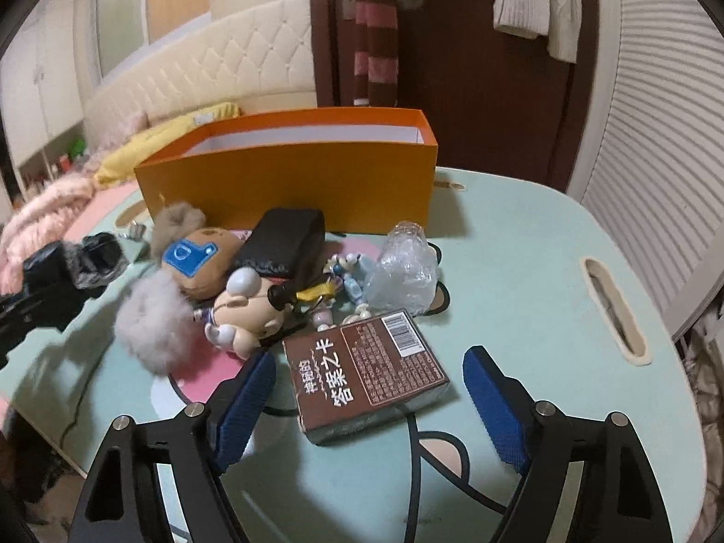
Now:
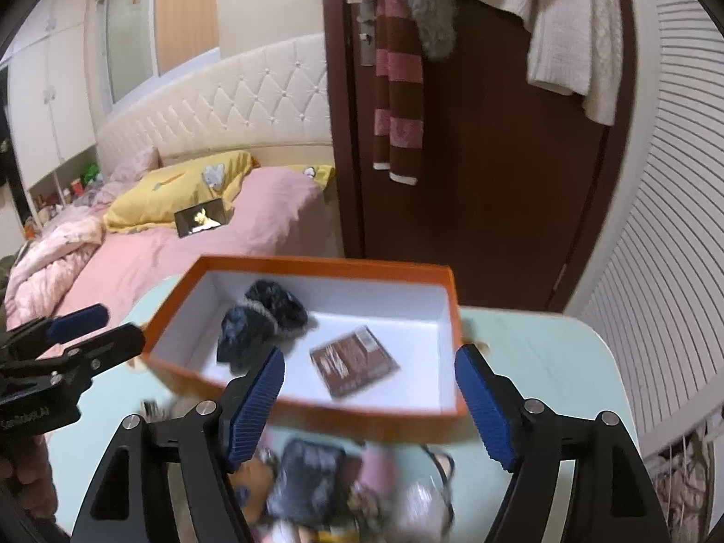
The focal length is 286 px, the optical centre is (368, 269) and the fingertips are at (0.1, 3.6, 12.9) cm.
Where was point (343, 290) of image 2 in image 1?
[323, 134]
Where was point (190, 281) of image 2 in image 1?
[189, 141]
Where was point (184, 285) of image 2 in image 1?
[184, 143]
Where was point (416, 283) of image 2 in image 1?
[390, 126]
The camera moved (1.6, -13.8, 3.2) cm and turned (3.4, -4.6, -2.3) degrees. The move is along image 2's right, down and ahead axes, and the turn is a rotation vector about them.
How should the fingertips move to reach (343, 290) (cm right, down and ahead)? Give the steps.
Match in image 1: (323, 134)
Lens distortion: too large to triangulate
Depth ≈ 26.6 cm
Right of the camera = (x - centre x) · depth / focal length = (343 - 368) · 26.6 / 286 = -2.3 cm
Down from the camera = (y - centre y) · depth / focal length = (290 - 269) · 26.6 / 286 = 2.0 cm
Offset = (right, down, depth) - fingertips = (-2.3, 2.0, 26.6) - (0.1, 3.6, 12.9) = (-2.4, -1.6, 13.7) cm
Between the fingers? no
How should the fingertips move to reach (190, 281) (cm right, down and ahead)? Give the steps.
Match in image 1: (189, 141)
Lens distortion: too large to triangulate
Depth ≈ 24.2 cm
Right of the camera ≈ -17.6 cm
Down from the camera ≈ 1.2 cm
Offset = (right, down, depth) - fingertips = (-17.6, 1.2, 24.2) - (0.1, 3.6, 12.9) = (-17.7, -2.4, 11.3) cm
Between the fingers? no
